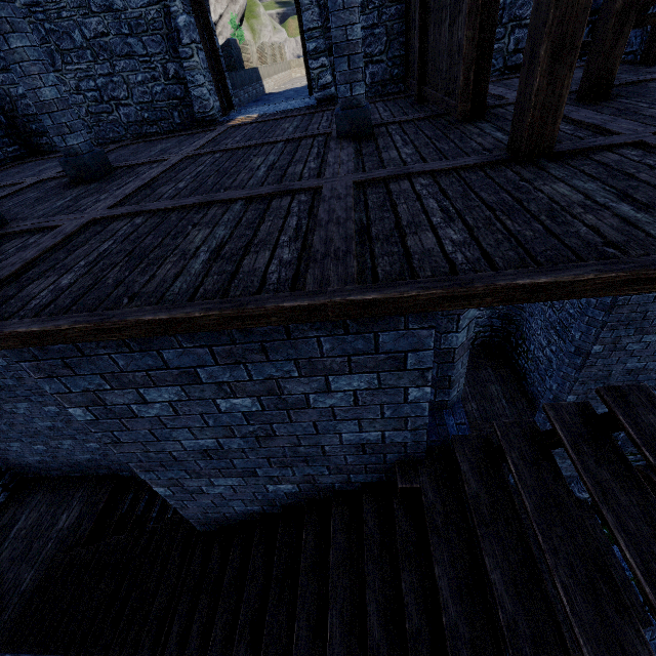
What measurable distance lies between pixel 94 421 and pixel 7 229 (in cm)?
291

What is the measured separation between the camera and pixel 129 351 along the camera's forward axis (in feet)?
7.50

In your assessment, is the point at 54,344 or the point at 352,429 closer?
the point at 54,344

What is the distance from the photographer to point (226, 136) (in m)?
7.23

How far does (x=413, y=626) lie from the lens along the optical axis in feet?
7.79

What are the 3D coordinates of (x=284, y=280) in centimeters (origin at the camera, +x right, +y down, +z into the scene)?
(-28, -31, 213)

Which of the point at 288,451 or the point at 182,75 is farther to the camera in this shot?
the point at 182,75

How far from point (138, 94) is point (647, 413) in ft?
40.4

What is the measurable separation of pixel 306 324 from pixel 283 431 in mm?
1243

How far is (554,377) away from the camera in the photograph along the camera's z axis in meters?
7.22

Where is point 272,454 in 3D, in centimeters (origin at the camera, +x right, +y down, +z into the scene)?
(-53, 121, 313)

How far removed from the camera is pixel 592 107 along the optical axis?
14.4ft

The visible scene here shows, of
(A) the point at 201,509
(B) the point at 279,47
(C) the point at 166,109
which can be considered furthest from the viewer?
(B) the point at 279,47

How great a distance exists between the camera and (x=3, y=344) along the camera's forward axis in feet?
7.15

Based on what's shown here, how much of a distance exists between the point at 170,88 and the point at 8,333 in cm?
976

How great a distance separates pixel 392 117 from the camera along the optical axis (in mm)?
6012

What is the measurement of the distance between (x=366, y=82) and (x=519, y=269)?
9266 mm

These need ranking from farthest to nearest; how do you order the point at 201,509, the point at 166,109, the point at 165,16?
1. the point at 166,109
2. the point at 165,16
3. the point at 201,509

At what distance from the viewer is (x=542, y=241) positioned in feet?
6.64

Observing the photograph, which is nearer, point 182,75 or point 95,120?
point 182,75

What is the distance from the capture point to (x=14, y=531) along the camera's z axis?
8352 millimetres

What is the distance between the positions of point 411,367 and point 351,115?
4313mm

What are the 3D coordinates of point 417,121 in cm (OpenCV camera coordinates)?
(147, -339, 538)
